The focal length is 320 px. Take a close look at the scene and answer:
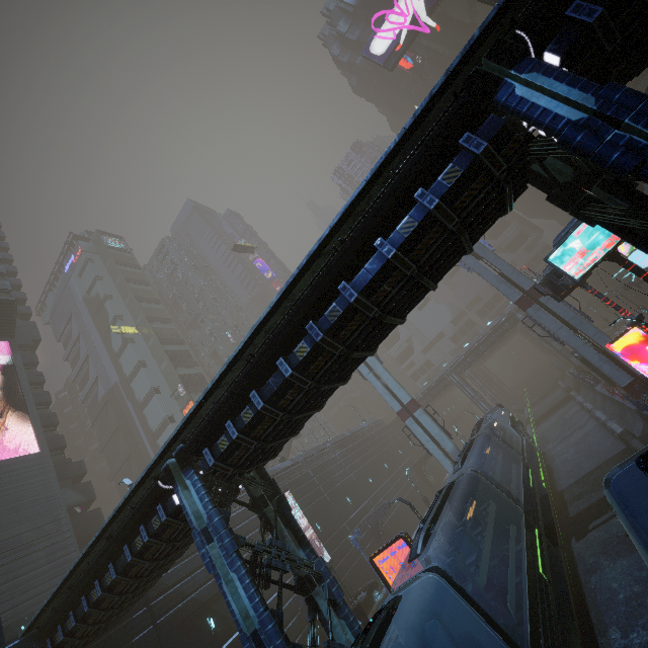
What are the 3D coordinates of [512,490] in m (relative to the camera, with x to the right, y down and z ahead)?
(9.76, 8.61, 16.75)

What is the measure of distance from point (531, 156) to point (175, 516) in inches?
573

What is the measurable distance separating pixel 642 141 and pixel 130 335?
225 feet

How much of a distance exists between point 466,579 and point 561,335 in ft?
70.1

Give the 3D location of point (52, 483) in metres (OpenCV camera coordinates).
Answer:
(-24.01, 14.08, 28.61)

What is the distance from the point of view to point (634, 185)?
7281mm

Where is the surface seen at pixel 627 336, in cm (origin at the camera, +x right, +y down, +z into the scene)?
(3905, 163, 4172)

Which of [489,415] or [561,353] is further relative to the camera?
[561,353]

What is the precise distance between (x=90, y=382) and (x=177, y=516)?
68.1 m

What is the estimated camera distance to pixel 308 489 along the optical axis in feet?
105

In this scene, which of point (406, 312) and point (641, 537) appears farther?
point (641, 537)

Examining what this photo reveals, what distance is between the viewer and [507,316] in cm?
4962

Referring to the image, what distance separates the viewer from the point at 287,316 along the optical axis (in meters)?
8.56

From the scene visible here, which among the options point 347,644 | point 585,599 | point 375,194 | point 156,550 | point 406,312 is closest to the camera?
point 375,194

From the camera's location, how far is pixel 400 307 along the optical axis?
8812mm

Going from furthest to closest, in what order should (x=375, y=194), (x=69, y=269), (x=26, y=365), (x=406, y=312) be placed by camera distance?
(x=69, y=269) > (x=26, y=365) > (x=406, y=312) > (x=375, y=194)

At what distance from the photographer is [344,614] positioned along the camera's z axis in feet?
33.4

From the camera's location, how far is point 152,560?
11906mm

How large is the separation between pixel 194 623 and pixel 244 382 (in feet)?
62.3

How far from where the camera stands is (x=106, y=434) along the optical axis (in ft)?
198

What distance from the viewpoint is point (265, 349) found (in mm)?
8844

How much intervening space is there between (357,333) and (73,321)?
82814 mm

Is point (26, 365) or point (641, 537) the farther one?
point (26, 365)
